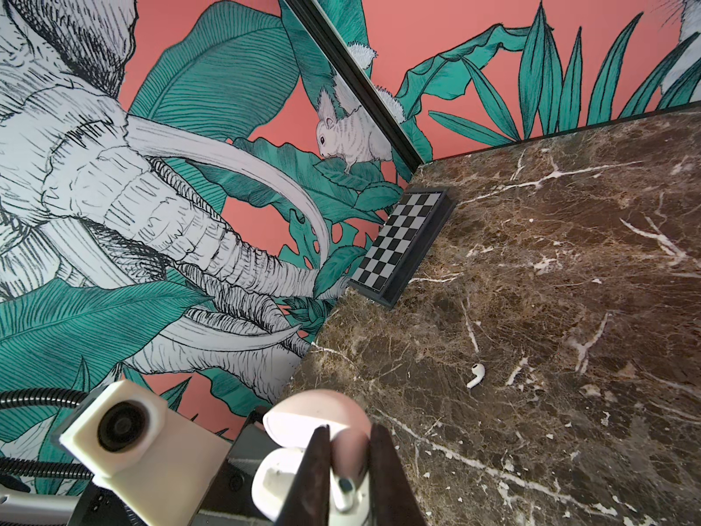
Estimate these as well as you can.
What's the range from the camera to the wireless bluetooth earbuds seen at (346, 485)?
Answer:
The wireless bluetooth earbuds seen at (346, 485) lies at roughly 9.1 cm from the camera.
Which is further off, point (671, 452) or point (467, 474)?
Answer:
From the camera's viewpoint, the farther of point (671, 452) and point (467, 474) is point (467, 474).
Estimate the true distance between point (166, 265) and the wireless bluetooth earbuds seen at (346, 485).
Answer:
The distance of point (166, 265) from the wireless bluetooth earbuds seen at (346, 485) is about 58.2 cm.
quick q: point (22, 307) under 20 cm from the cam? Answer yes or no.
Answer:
No
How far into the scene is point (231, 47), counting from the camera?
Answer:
From the lens, point (231, 47) is about 57.8 cm away.
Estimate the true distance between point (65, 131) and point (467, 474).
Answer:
The estimated distance from point (467, 474) to point (65, 131) is 72.5 cm.
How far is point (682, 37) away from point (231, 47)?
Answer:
distance from point (682, 37) to point (231, 47) is roughly 68.1 cm
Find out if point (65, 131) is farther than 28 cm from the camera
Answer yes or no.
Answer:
Yes
